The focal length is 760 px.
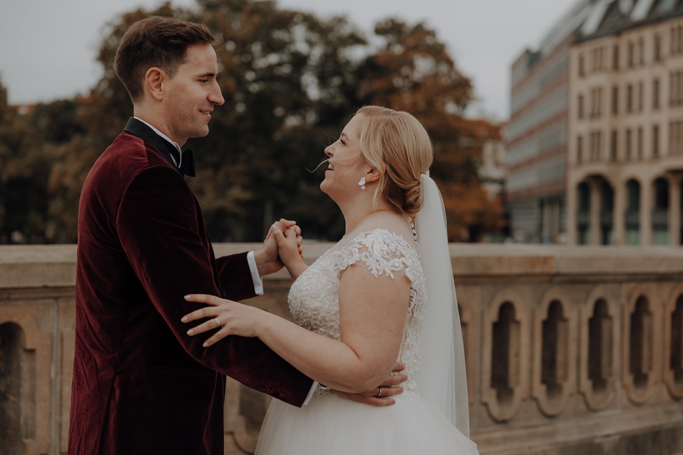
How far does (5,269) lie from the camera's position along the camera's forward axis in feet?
10.1

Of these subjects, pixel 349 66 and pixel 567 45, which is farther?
pixel 567 45

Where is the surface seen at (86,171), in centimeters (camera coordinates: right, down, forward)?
(-880, -194, 2639)

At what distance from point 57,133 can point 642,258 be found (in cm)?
5417

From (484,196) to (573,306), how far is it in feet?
89.8

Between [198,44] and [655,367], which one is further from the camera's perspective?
[655,367]

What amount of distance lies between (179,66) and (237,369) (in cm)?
100

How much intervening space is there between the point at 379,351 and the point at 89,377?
92cm

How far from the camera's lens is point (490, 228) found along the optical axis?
39406 millimetres

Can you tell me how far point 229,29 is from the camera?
28.2 metres

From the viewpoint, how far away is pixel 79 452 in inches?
95.8

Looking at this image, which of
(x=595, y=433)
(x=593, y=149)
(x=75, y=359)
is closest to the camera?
(x=75, y=359)

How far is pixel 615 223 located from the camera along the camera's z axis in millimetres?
58250

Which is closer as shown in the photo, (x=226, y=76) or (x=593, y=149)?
(x=226, y=76)

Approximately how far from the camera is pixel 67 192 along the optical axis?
89.2 ft

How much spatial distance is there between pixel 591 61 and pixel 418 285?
204ft

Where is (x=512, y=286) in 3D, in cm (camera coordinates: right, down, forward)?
(99, 35, 444)

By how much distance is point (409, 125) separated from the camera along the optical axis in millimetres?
2799

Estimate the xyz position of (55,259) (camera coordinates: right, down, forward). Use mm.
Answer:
(-1215, 136, 3252)

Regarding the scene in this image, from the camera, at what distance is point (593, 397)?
4.78 m

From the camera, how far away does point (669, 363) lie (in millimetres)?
5152

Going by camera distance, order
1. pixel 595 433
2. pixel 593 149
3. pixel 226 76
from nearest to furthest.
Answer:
1. pixel 595 433
2. pixel 226 76
3. pixel 593 149

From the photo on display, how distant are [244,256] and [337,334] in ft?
2.12
